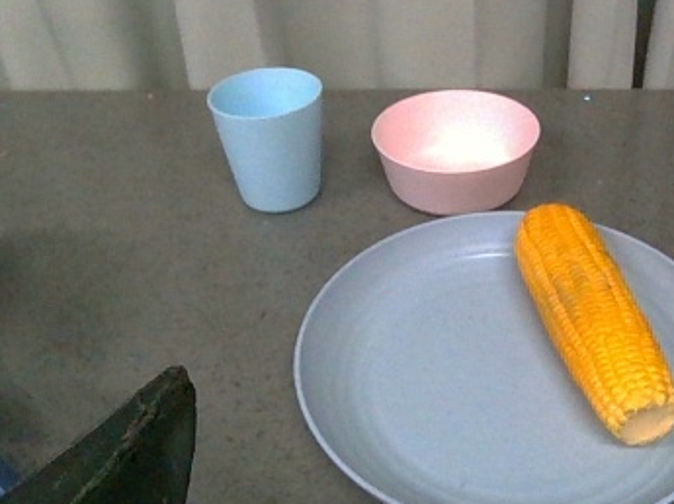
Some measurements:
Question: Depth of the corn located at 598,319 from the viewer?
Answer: 37.2 cm.

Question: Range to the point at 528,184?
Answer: 56.7 cm.

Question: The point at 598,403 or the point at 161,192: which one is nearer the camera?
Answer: The point at 598,403.

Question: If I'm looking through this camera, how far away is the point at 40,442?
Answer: 41.9 cm.

